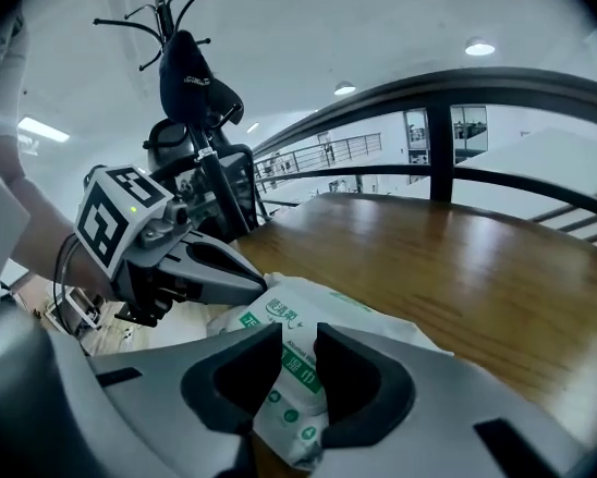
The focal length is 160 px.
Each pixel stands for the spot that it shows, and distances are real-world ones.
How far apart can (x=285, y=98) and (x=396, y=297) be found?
5.068 m

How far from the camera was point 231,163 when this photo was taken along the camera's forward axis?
25.51 inches

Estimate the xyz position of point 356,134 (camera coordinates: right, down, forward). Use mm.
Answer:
(2134, -3872, 5356)

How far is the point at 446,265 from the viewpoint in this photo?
0.559 ft

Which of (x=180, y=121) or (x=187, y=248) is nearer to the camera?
(x=187, y=248)

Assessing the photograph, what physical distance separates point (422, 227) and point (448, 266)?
0.105 m

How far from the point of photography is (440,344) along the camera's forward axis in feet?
0.335

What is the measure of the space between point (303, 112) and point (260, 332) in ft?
18.796

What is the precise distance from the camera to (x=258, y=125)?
3.928m

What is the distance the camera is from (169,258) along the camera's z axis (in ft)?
0.412

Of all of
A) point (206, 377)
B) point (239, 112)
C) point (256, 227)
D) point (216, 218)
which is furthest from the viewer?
point (256, 227)

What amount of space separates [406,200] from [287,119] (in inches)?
205.54

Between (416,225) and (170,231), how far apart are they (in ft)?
1.172

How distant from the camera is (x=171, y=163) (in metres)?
0.451

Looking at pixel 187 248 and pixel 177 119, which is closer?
pixel 187 248

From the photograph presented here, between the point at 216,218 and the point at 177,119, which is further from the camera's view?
the point at 216,218

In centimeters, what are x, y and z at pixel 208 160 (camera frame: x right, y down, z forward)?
(-23.6, -20.8, 38.3)

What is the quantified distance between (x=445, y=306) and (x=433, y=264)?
0.068 meters

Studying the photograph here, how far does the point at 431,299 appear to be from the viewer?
5.57 inches

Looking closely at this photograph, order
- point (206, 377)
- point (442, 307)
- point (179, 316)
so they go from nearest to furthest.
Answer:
point (206, 377) < point (442, 307) < point (179, 316)

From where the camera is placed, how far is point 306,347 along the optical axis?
0.357 feet

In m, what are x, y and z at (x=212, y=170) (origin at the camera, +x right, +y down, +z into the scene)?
(-0.228, -0.185, 0.398)

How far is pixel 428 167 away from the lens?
1.157 ft
